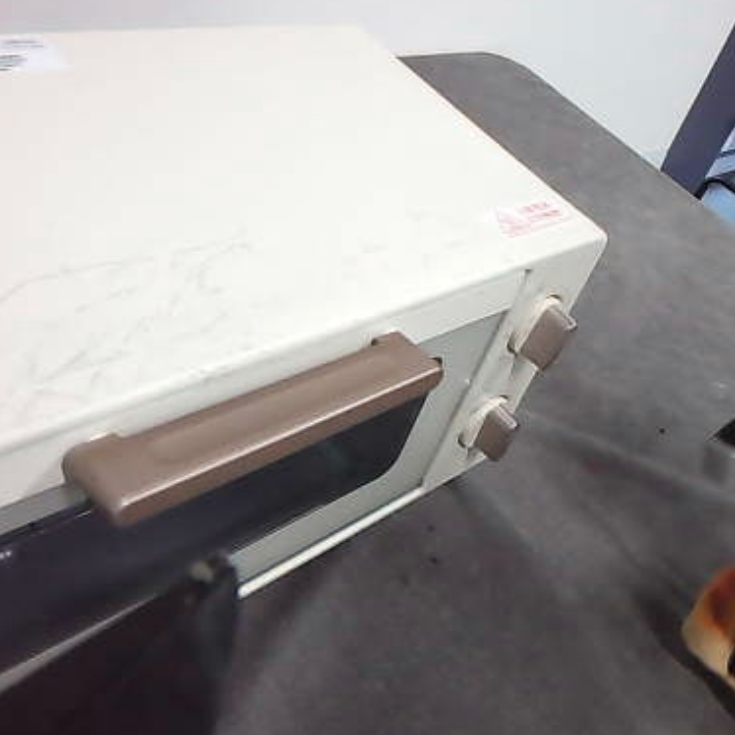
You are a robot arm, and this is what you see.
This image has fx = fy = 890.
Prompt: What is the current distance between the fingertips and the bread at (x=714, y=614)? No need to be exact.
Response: 0.42 meters

